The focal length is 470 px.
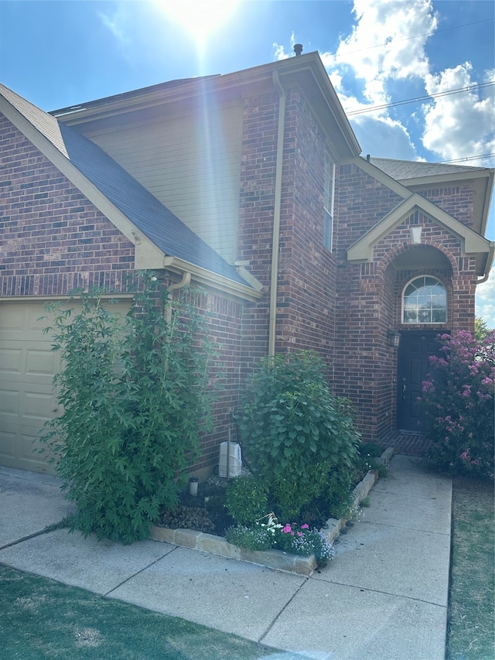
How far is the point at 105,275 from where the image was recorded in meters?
5.77

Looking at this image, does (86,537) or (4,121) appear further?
(4,121)

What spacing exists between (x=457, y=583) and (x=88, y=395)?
369cm

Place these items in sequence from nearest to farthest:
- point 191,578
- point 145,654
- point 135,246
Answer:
point 145,654 → point 191,578 → point 135,246

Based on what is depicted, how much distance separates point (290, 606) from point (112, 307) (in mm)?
3989

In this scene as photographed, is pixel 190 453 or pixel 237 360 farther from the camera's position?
pixel 237 360

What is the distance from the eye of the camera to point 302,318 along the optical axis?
7.79m

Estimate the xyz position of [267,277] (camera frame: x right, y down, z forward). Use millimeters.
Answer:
(321, -824, 7352)

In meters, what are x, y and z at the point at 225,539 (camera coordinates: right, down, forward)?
(-0.21, 1.98, 4.43)

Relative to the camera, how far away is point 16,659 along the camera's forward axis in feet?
9.12

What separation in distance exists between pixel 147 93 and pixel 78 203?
3.57 meters

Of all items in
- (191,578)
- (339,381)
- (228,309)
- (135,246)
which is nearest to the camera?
(191,578)

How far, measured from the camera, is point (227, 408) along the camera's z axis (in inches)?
268

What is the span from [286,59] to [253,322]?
3.98m

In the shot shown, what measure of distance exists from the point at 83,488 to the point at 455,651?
3.40 meters

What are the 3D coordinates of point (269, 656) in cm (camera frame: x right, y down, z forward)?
(14, 204, 293)

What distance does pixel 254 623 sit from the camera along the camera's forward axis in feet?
10.8

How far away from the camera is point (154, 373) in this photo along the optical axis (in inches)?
182

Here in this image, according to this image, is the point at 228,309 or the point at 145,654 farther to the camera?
the point at 228,309

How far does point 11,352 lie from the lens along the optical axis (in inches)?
273

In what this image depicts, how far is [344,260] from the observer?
31.9 ft

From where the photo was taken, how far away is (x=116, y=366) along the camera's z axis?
18.1 ft

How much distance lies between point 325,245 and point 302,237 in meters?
1.58
